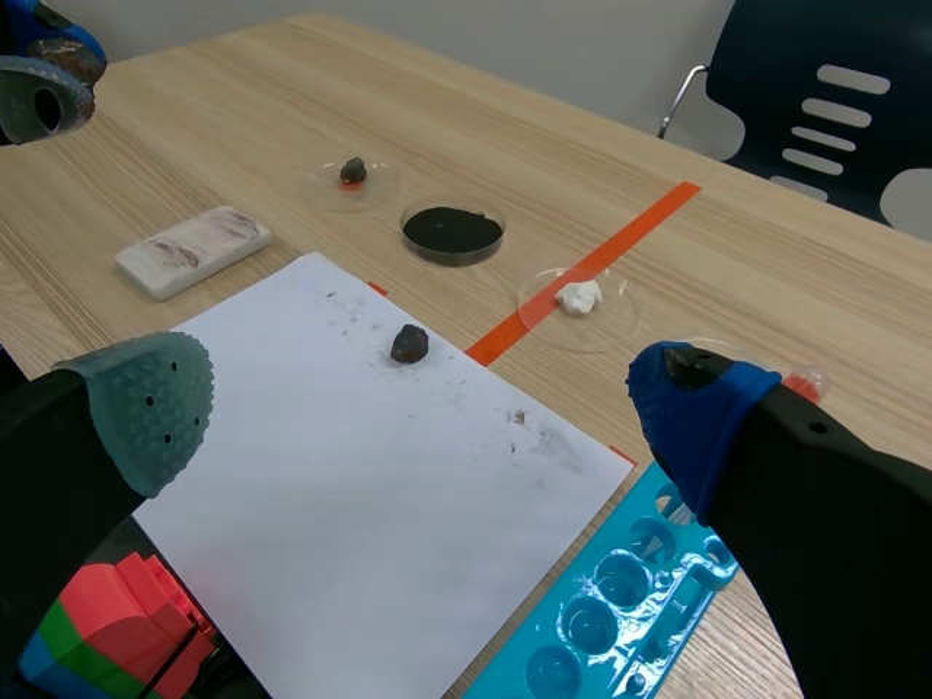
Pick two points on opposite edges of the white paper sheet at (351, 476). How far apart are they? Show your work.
Physical span ≈ 21.7 cm
Endpoints: (236, 647), (444, 341)
Span in pixels = sqrt((444 - 236)^2 + (647 - 341)^2) = 370 px
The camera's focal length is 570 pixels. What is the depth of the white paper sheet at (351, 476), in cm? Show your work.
Depth = focal length * physical span / span in pixels = 570 * 21.7 / 370 = 33.4 cm
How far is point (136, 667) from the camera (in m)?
0.23
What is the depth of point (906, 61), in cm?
89.8
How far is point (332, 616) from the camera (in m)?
0.27
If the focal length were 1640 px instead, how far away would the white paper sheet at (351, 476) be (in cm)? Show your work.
Depth = focal length * physical span / span in pixels = 1640 * 21.7 / 370 = 96.2 cm
